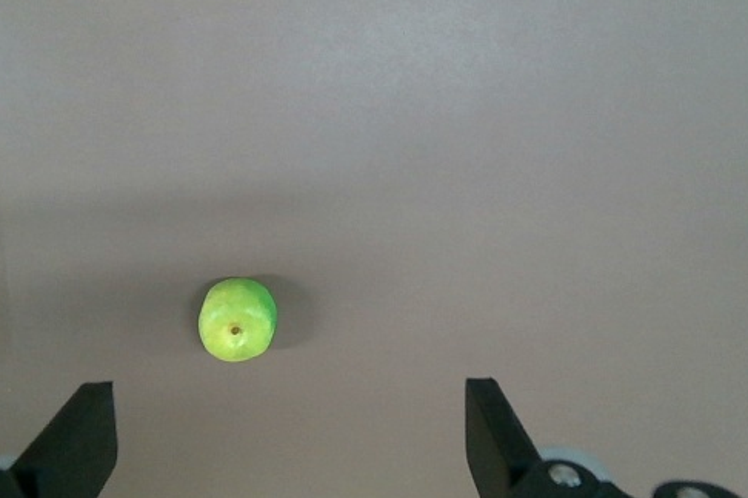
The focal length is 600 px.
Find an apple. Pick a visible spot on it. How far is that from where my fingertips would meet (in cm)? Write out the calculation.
Where the fingertips would meet: pixel (290, 391), depth ~ 16.4 cm
Apple: pixel (239, 314), depth ~ 57.5 cm
Forward = object depth - fingertip depth = 57.5 - 16.4 = 41.1 cm
Right of the fingertips ~ -7.7 cm
Down from the fingertips ~ 7.5 cm
Total distance = sqrt(forward**2 + right**2 + down**2) = sqrt(41.1**2 + (-7.7)**2 + 7.5**2) = 42.5 cm
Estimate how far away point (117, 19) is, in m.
0.606
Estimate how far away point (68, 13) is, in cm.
60.5
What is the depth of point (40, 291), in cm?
63.8
